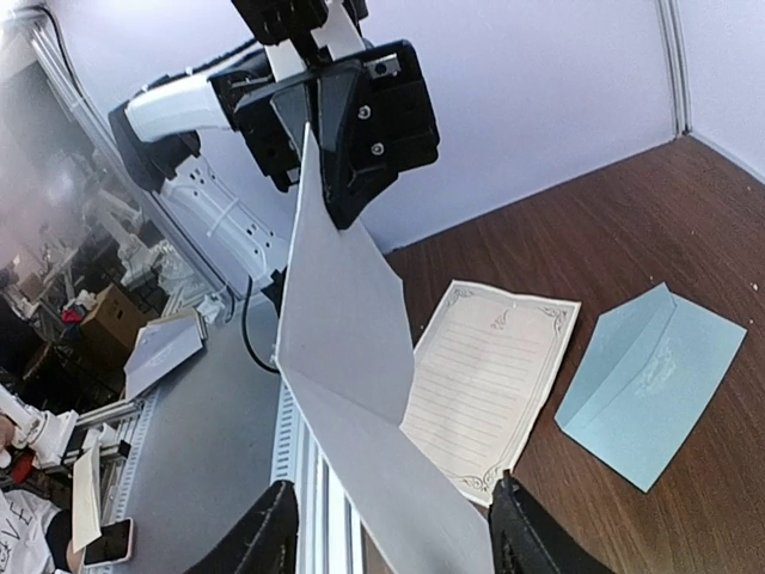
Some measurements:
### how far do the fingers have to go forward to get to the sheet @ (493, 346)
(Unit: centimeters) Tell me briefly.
34.5 cm ahead.

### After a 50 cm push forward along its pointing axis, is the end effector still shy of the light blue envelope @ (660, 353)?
No.

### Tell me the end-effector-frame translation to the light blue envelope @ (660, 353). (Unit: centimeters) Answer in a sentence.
It's 29.2 cm right, 12.9 cm down and 24.5 cm forward in the gripper's frame.

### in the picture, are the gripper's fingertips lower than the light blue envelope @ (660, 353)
Yes.

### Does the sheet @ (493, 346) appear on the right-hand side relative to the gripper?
Yes.

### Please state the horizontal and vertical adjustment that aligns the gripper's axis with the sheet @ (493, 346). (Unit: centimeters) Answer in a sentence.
It's 12.4 cm right and 17.3 cm down in the gripper's frame.

